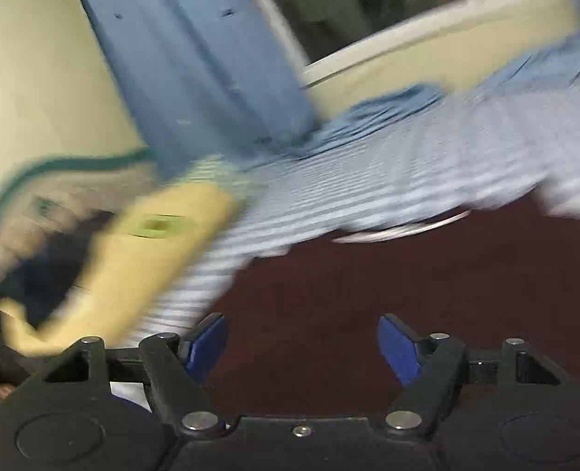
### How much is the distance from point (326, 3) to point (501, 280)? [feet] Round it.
4 feet

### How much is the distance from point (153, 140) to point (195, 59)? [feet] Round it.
2 feet

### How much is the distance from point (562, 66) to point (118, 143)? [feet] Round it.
6 feet

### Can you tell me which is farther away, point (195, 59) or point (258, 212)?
Point (195, 59)

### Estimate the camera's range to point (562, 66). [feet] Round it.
2 feet

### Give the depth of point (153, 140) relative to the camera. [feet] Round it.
6 feet

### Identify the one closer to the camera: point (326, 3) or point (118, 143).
Point (326, 3)

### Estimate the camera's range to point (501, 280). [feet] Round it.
1 foot

